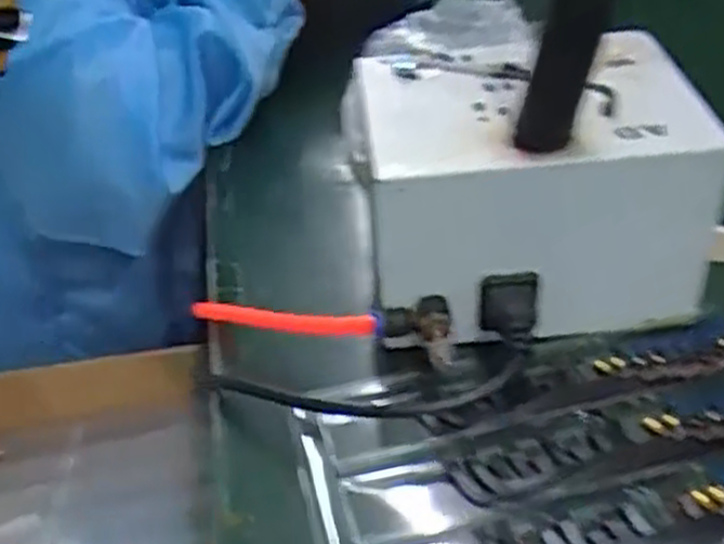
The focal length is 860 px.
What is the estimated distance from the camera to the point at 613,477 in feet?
1.20

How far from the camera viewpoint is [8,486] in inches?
26.98

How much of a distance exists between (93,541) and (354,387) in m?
0.31

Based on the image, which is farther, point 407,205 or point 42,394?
point 42,394

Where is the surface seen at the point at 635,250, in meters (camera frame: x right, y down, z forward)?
(0.129, -0.010, 0.413)

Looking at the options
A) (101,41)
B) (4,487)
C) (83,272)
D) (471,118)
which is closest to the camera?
(471,118)

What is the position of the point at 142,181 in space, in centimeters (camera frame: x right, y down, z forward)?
(-15.5, -6.4, 60.3)

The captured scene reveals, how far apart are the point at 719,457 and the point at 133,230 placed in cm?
42.6

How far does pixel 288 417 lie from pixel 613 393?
151 mm

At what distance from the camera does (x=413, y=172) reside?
383 mm

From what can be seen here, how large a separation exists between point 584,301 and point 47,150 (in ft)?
1.25

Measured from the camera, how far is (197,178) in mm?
628

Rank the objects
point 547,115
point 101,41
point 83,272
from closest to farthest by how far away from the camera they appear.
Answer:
point 547,115 < point 101,41 < point 83,272

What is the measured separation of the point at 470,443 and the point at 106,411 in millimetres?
431

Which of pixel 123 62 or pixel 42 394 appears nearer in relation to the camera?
pixel 123 62

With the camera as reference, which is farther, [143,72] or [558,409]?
[143,72]

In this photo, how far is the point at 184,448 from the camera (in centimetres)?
68.0

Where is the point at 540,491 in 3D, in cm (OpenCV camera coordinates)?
(7.5, 9.2, 36.0)

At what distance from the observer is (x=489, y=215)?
0.40 m

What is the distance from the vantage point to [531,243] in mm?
404

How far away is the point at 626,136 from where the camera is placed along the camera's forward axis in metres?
0.40

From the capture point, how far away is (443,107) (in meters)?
0.43

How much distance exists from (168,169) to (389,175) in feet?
0.85
